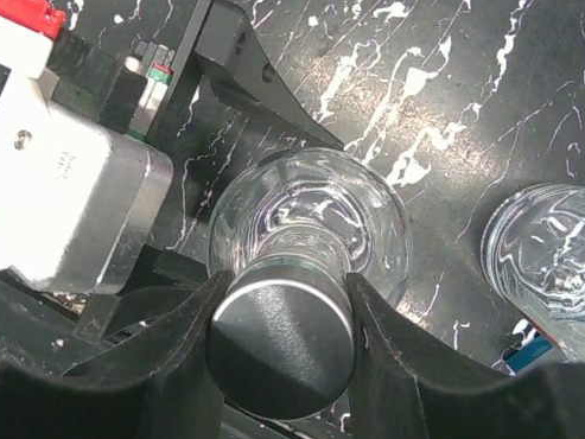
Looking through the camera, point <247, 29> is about 6.6 inches away.
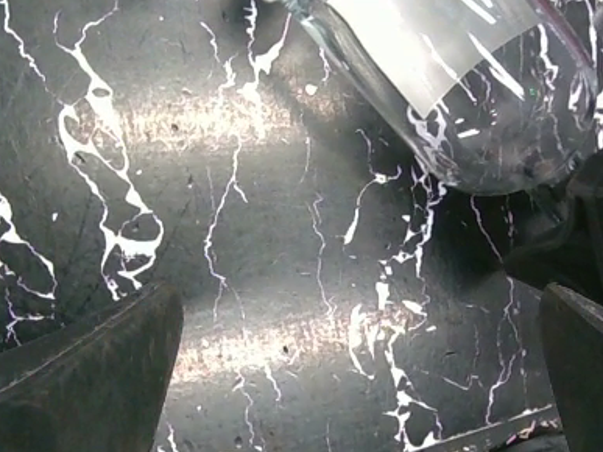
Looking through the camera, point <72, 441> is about 3.9 inches away.
